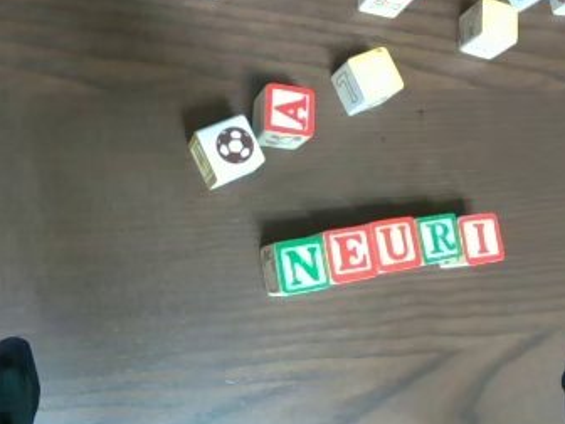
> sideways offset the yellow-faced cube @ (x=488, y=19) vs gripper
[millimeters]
135 millimeters right
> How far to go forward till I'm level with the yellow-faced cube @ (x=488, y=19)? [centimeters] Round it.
32 centimeters
